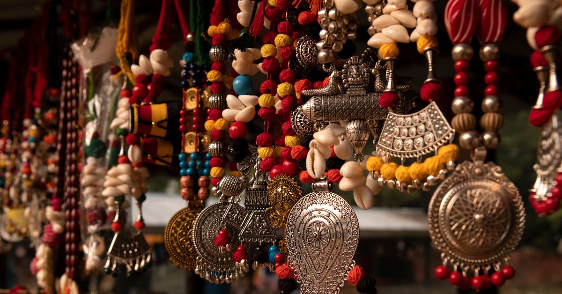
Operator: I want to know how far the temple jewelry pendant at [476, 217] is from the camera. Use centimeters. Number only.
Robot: 44.5
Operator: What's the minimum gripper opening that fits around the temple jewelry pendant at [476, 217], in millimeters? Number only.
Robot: 54
